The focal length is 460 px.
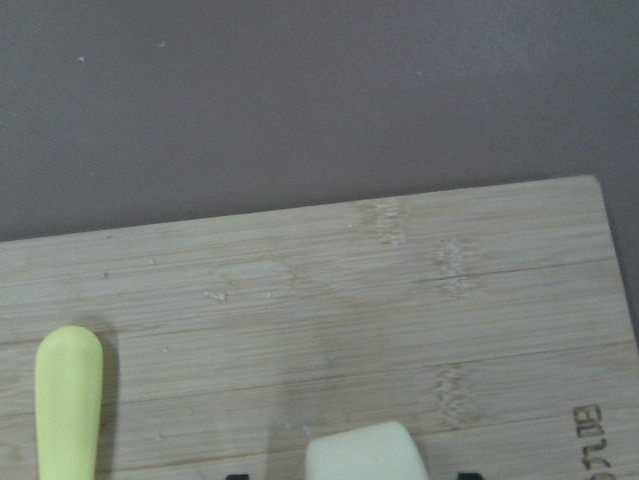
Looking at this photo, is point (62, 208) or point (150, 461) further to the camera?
point (62, 208)

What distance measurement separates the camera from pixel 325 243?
175 millimetres

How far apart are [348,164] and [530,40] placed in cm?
10.0

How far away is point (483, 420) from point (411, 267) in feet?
0.195

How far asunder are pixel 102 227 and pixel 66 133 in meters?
0.045

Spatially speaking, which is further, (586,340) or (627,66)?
(627,66)

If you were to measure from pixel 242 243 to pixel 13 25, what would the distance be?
0.150 m

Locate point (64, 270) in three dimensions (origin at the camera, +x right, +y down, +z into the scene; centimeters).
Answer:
(-9.5, 1.0, 17.2)

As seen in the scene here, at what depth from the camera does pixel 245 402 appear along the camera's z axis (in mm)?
164

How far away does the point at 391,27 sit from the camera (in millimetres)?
208

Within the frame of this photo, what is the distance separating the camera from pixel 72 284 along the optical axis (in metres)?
0.171

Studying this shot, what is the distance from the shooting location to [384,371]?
167 millimetres

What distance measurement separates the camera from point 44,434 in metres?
0.155

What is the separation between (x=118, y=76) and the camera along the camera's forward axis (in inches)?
8.00

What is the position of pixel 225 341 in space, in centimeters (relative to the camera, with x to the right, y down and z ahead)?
(-3.4, 3.6, 16.8)

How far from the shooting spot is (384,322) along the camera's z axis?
0.558 feet
